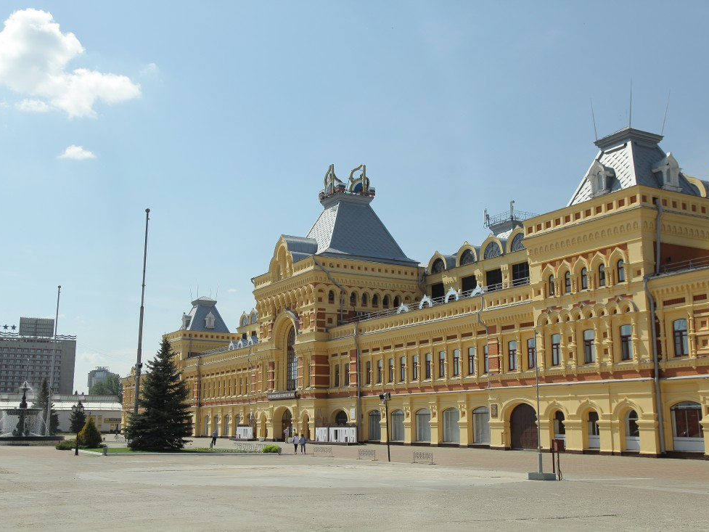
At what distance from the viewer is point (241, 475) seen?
26389 mm

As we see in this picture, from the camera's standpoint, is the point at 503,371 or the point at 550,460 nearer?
the point at 550,460

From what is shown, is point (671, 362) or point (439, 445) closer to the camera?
point (671, 362)

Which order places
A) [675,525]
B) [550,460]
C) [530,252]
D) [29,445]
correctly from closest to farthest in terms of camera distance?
[675,525] < [550,460] < [530,252] < [29,445]

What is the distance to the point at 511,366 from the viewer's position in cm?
4547

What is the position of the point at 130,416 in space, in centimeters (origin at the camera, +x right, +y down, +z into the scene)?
(-1351, 909, 4615)

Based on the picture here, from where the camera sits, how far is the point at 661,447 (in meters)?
35.8

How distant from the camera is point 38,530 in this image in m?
12.6

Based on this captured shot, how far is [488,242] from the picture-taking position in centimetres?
5877

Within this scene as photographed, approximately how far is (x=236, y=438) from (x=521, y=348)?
38.2 m

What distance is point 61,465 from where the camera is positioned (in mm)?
31800

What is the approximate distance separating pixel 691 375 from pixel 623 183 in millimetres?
10834

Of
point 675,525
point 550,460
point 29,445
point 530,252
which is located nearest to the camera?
point 675,525

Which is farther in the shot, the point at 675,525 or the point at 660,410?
the point at 660,410

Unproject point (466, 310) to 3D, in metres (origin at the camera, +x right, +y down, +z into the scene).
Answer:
(7.11, 2.80, 48.95)

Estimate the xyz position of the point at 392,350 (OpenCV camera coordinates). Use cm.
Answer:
(272, 608, 5573)

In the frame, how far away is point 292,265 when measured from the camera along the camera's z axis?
65.3m

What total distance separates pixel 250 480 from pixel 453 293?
101ft

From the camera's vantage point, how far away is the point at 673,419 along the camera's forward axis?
36.0 m

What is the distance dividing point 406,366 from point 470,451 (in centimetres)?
1095

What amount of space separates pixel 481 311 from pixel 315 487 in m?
27.4

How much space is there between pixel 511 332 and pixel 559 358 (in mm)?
4183

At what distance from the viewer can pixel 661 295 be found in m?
36.4
